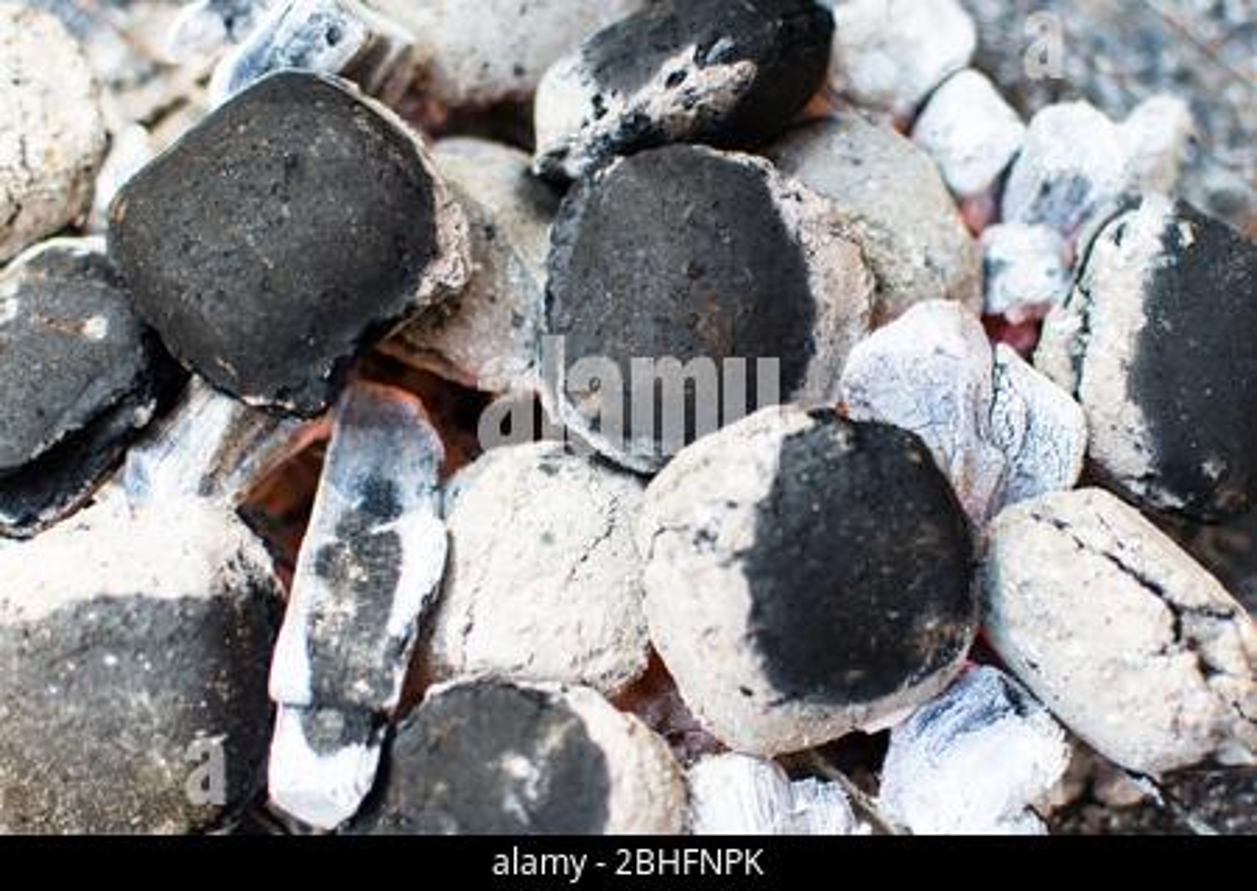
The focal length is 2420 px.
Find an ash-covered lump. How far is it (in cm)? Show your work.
Location: (286, 238)
Edges: (141, 311), (431, 171)
Size in pixels = sqrt((431 - 141)^2 + (311 - 171)^2) = 322 px
True size ≈ 5.4 cm
Distance from the camera = focal length * true size / size in pixels = 2420 * 5.4 / 322 = 40.6 cm
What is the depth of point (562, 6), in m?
0.463
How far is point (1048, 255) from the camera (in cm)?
45.8
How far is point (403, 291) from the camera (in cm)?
41.2
